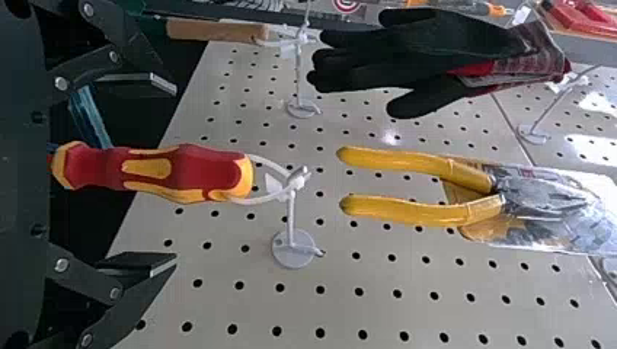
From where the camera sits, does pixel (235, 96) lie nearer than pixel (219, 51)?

yes

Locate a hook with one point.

(291, 218)

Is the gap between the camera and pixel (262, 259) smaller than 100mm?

no

